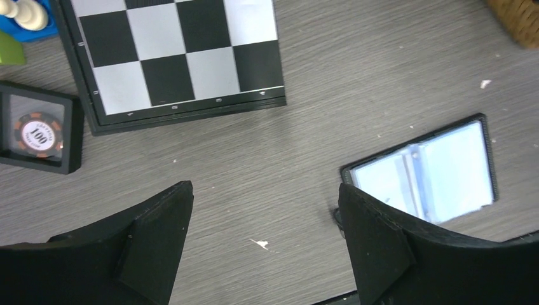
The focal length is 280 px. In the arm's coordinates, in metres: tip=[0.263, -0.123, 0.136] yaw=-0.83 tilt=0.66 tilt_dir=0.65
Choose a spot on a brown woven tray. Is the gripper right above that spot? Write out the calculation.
Brown woven tray: pixel (522, 25)
Spot straight below the gripper: (256, 144)
Error right in the image ≈ 0.239 m
Error up in the image ≈ 0.111 m
Image right, in the arm's axes = (cos(yaw), sin(yaw)) = (cos(-0.83), sin(-0.83)) = (0.675, -0.738)
Image up, in the arm's axes = (-sin(yaw), cos(yaw)) = (0.738, 0.675)
Move = error right × image right + error up × image up = 0.239 × (0.675, -0.738) + 0.111 × (0.738, 0.675) = (0.243, -0.101) m
New position = tip + move = (0.263, -0.123) + (0.243, -0.101) = (0.506, -0.224) m
Distance to move = √(0.243² + (-0.101)²) = 0.263 m
Lined up (within 0.02 m)? 0.263 ≥ 0.02, so no
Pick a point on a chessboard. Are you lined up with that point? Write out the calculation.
Chessboard: pixel (175, 60)
Spot straight below the gripper: (256, 144)
Error right in the image ≈ -0.064 m
Error up in the image ≈ 0.075 m
Image right, in the arm's axes = (cos(yaw), sin(yaw)) = (cos(-0.83), sin(-0.83)) = (0.675, -0.738)
Image up, in the arm's axes = (-sin(yaw), cos(yaw)) = (0.738, 0.675)
Move = error right × image right + error up × image up = -0.064 × (0.675, -0.738) + 0.075 × (0.738, 0.675) = (0.012, 0.098) m
New position = tip + move = (0.263, -0.123) + (0.012, 0.098) = (0.275, -0.025) m
Distance to move = √(0.012² + 0.098²) = 0.099 m
Lined up (within 0.02 m)? 0.099 ≥ 0.02, so no
